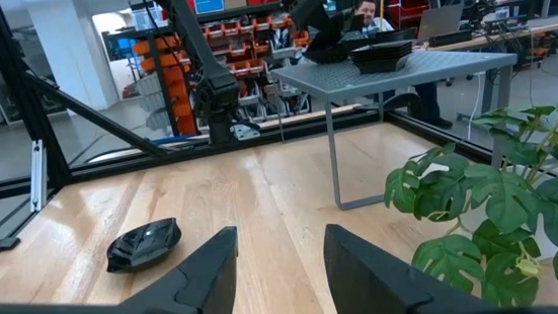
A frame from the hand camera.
How far into the scene is the small green potted plant at (504, 204), counting from the camera, in cm? approx. 22.7 cm
which way to nudge the arm for the small green potted plant at (504, 204), left or right right
